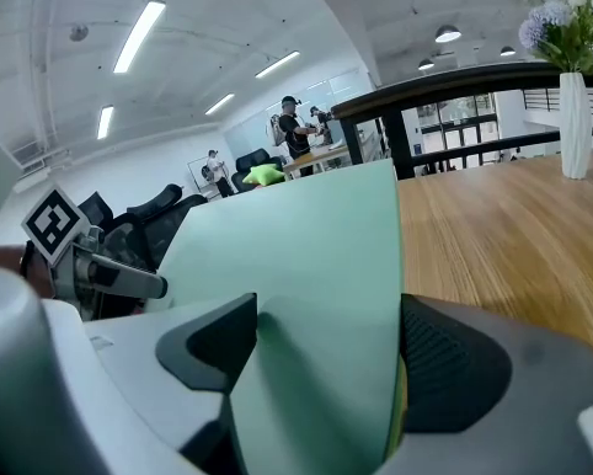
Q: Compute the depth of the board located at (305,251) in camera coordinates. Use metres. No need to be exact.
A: 0.11 m
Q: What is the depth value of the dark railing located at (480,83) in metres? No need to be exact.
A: 0.24 m
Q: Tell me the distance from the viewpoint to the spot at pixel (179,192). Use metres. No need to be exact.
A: 1.08 m
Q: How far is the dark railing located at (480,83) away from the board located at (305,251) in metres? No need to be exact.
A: 0.64 m
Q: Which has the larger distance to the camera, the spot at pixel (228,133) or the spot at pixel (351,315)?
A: the spot at pixel (228,133)
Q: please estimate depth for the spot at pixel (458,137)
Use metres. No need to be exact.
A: 5.10 m
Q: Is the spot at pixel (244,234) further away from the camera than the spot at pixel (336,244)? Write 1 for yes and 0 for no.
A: 1
